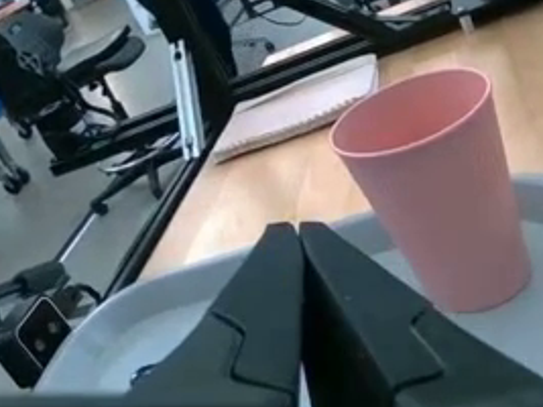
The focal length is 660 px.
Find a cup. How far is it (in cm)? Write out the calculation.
Position in the image: (470, 241)
Edge pixels: (376, 209), (508, 179)
Apparent span = sqrt((508 - 376)**2 + (209 - 179)**2) = 135 px
True span ~ 6.4 cm
Distance from the camera = focal length * true span / apparent span = 660 * 6.4 / 135 = 31.3 cm
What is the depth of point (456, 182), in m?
0.297
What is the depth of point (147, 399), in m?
0.034
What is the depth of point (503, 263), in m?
0.326
